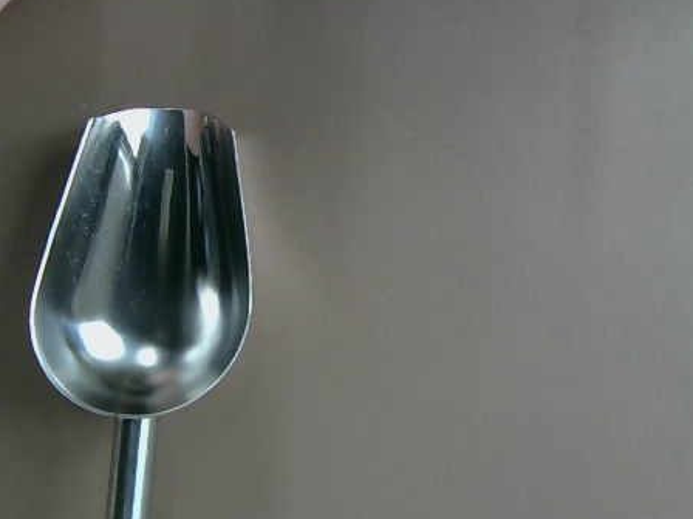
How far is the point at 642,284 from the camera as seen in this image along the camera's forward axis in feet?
1.173

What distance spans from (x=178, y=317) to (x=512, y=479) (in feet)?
0.608

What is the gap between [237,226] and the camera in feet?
1.136

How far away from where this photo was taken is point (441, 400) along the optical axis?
1.188ft

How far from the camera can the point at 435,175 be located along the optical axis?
0.360 meters

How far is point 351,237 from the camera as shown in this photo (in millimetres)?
362

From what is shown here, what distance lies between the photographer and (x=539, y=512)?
36.2 cm

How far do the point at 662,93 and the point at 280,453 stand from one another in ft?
0.872

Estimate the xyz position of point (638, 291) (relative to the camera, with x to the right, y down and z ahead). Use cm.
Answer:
(14.8, 1.6, 35.8)

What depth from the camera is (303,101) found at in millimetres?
361

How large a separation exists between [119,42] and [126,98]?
1.11 inches

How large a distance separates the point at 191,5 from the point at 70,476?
0.809 feet

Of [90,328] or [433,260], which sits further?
[433,260]

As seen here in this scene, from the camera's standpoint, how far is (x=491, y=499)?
36.2 centimetres

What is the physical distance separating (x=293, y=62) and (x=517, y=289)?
0.161 m

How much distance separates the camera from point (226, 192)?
348mm

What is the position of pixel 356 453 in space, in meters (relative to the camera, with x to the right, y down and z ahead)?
(0.005, 0.098, 0.364)

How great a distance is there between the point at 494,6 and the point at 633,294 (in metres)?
0.162

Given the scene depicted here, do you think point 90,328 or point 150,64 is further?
point 150,64

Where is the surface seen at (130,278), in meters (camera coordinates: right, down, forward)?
(-0.102, 0.009, 0.343)
